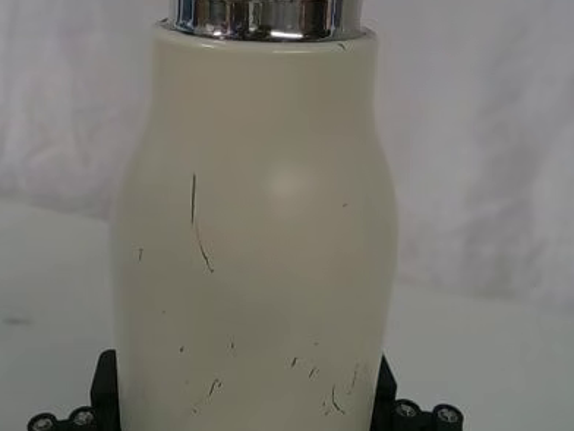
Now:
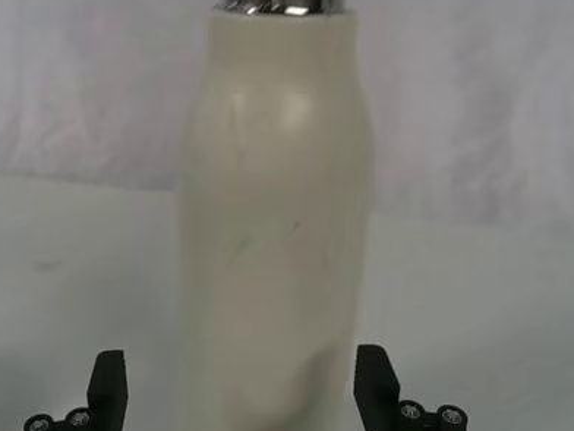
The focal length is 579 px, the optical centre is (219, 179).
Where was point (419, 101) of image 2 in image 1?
[439, 156]
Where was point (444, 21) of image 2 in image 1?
[474, 73]
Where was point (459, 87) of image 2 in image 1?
[484, 145]
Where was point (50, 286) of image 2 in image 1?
[16, 350]
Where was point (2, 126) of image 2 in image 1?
out of view
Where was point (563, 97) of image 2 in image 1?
out of view
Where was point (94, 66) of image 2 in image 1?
[89, 85]
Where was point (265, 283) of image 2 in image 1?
out of view
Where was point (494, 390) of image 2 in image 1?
out of view
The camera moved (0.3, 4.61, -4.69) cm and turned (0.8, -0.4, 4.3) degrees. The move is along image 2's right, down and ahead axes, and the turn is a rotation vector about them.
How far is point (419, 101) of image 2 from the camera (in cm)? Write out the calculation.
Match in image 1: (439, 156)
Lens distortion: small
Corrected for the turn = (439, 156) rotated by (-0.8, 0.4, -4.3) degrees = (441, 147)
Shift in y = 147 − 101 = 46 px
Pixels from centre = 147 − 179 = -32 px
Depth = (focal length × move down − pixels from centre × move ahead) / shift = (579 × 4.61 − (-32) × (-4.69)) / 46 = (2669.19 − 150.08) / 46 = 2519.11 / 46 = 54.8 cm
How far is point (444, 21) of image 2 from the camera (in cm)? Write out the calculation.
Match in image 1: (474, 73)
Lens distortion: small
Corrected for the turn = (474, 73) rotated by (-0.8, 0.4, -4.3) degrees = (470, 62)
Shift in y = 62 − 21 = 41 px
Pixels from centre = 62 − 179 = -117 px
Depth = (focal length × move down − pixels from centre × move ahead) / shift = (579 × 4.61 − (-117) × (-4.69)) / 41 = (2669.19 − 548.73) / 41 = 2120.46 / 41 = 51.7 cm
